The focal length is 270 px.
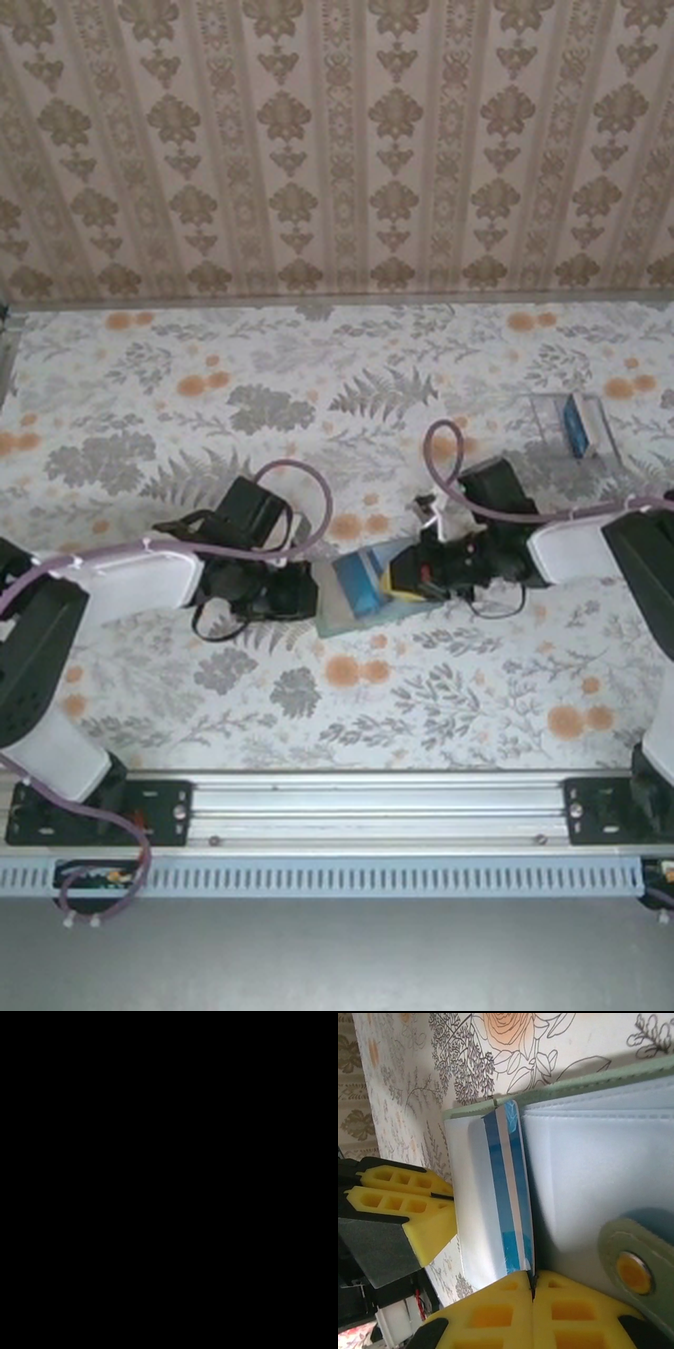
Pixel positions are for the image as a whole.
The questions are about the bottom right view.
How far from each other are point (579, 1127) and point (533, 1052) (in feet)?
0.111

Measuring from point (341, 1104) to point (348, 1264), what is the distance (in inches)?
20.42

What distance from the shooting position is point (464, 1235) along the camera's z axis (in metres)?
0.162

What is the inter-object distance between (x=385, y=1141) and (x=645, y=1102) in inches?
18.17

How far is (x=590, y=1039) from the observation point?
6.8 cm

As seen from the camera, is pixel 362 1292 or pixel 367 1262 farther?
pixel 362 1292

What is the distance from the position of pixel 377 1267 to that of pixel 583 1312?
13.0 centimetres

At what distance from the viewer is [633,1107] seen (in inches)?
2.30

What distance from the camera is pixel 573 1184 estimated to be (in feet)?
0.257

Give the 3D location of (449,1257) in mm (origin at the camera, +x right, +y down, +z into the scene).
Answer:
(-51, 69, 254)

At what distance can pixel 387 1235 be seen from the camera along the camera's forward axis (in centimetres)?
14.7

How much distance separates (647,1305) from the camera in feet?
0.200

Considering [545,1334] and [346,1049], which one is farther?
[346,1049]

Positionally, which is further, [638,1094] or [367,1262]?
[367,1262]

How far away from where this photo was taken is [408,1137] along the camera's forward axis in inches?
11.46

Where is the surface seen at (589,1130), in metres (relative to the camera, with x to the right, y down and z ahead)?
(0.022, -0.013, 0.070)

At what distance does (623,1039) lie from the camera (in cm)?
6.0
